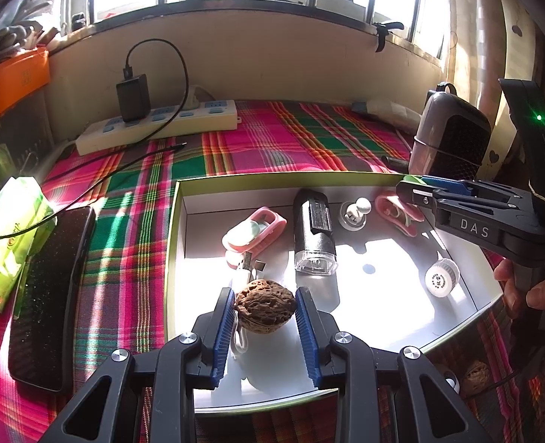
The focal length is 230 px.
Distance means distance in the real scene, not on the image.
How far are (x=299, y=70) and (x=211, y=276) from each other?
430mm

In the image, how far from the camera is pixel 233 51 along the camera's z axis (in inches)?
13.16

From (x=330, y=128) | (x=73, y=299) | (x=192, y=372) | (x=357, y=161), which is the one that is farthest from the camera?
(x=330, y=128)

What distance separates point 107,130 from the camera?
25.4 centimetres

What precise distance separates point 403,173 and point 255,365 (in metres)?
0.292

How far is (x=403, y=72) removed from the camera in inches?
16.36

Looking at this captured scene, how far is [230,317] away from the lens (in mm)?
98

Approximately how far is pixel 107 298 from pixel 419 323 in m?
0.222

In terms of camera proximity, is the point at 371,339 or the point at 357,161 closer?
the point at 371,339

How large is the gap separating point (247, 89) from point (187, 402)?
0.467 metres

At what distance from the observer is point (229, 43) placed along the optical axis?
32.0cm

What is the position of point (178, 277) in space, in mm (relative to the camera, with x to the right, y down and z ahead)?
(-56, 33, 126)

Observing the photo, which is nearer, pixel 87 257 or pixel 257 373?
pixel 257 373

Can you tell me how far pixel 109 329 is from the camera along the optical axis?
0.108 metres

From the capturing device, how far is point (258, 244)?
0.485 feet

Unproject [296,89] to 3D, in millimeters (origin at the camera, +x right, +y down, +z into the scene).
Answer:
(52, -272, 421)

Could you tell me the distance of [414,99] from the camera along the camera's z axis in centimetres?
47.2

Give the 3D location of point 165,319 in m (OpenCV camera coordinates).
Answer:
(-0.047, 0.042, 0.086)

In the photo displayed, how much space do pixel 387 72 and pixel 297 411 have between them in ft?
2.025

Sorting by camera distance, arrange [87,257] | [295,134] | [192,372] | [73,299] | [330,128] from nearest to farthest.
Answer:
[192,372] < [73,299] < [87,257] < [295,134] < [330,128]

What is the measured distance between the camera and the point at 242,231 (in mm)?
144

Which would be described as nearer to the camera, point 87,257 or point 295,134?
point 87,257

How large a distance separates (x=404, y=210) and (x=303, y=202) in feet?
0.303
